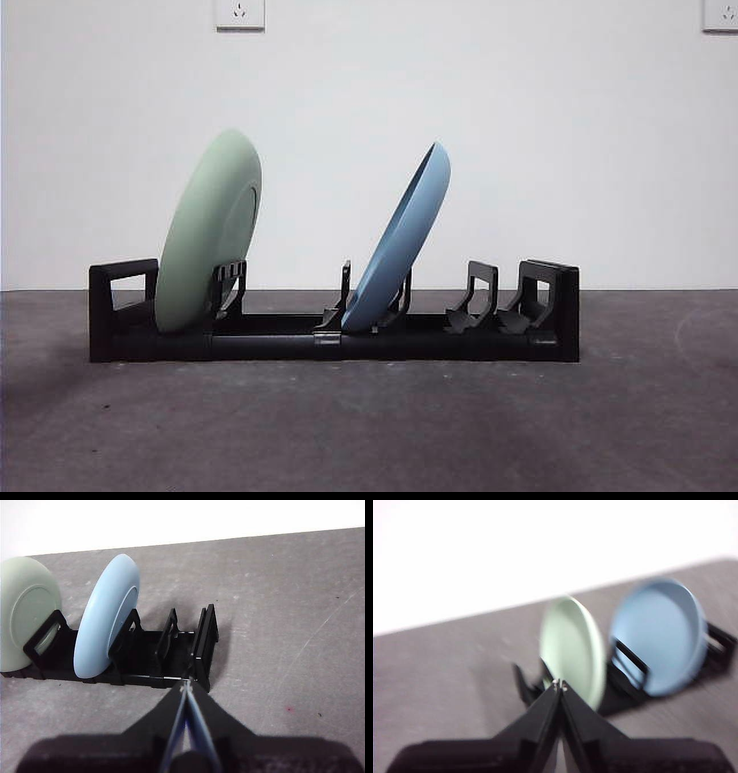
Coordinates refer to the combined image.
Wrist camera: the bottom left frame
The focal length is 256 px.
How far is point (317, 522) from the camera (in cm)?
66.4
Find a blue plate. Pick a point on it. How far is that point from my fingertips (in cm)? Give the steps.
Where the fingertips would meet: at (186, 685), depth ≈ 13.4 cm
Blue plate: at (105, 631), depth ≈ 32.8 cm
Forward = object depth − fingertip depth = 32.8 − 13.4 = 19.4 cm
Right of the fingertips ≈ -10.3 cm
Down from the fingertips ≈ -3.2 cm
Distance = √(forward² + right² + down²) = √(19.4² + (-10.3)² + (-3.2)²) = 22.2 cm
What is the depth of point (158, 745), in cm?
6.3
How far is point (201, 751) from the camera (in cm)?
9.1
